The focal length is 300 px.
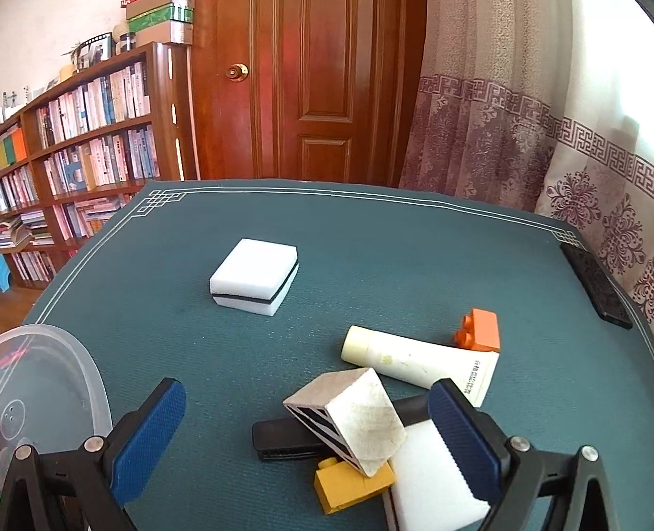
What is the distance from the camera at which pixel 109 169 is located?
0.898 m

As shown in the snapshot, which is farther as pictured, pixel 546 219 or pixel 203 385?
pixel 546 219

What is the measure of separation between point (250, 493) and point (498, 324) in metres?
0.223

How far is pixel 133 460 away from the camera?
0.055m

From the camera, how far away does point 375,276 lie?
0.256m

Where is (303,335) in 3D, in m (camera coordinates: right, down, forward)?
(-0.016, 0.048, 0.198)

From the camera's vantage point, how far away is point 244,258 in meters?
0.214

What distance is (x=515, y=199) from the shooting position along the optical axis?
483 millimetres

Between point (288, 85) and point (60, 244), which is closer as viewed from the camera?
point (288, 85)

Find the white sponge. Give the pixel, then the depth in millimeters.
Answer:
(432, 491), 95 millimeters

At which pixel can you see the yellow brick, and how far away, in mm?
(353, 489), 96 mm

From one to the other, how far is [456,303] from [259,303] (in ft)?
0.534

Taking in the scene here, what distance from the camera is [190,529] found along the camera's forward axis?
0.088m

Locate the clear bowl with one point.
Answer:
(49, 348)

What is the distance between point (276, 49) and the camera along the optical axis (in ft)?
2.595

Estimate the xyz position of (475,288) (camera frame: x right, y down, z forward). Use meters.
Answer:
(0.140, 0.019, 0.252)

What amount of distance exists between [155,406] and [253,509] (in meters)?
0.082

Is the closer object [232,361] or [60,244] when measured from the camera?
[232,361]

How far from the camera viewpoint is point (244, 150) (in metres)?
1.014
